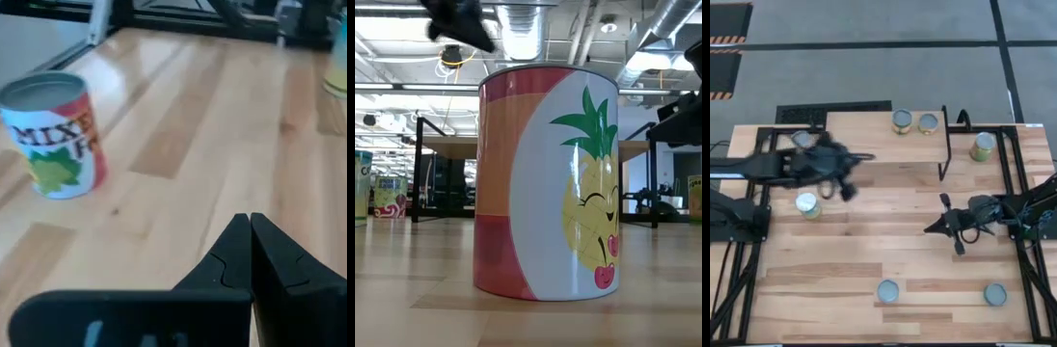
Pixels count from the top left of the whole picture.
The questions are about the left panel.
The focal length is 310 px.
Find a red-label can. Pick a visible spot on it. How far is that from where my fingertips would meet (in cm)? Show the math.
Where the fingertips would meet: at (244, 227), depth ≈ 10.9 cm
Red-label can: at (52, 135), depth ≈ 22.0 cm
Ahead = object depth - fingertip depth = 22.0 - 10.9 = 11.1 cm
Right of the fingertips ≈ -12.6 cm
Down from the fingertips ≈ -4.7 cm
Distance = √(ahead² + right² + down²) = √(11.1² + (-12.6)² + (-4.7)²) = 17.4 cm
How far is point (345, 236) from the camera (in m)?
0.243
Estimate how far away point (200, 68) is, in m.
0.478
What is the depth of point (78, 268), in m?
0.213
